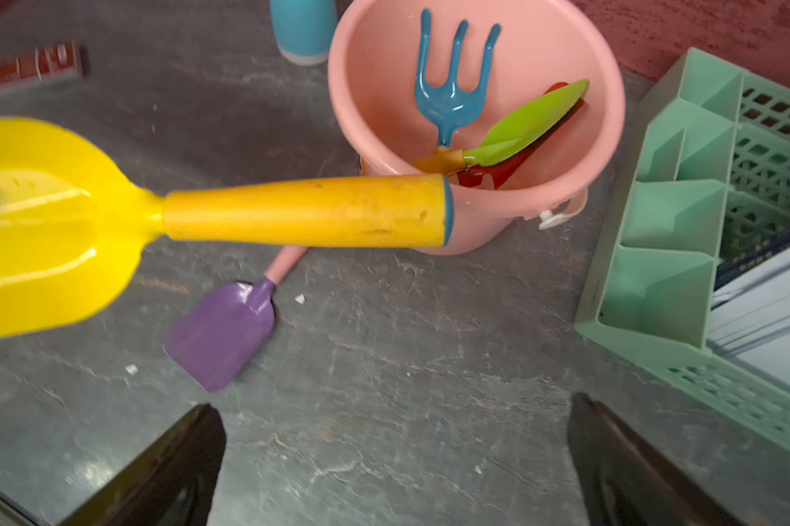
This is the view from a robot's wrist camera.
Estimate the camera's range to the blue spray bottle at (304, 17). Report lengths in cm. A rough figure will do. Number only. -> 44
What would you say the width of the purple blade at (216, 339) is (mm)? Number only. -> 70
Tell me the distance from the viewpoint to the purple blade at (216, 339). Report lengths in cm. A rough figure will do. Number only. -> 35
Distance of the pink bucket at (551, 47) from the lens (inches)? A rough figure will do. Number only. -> 13
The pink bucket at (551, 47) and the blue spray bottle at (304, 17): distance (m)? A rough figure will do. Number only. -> 0.28
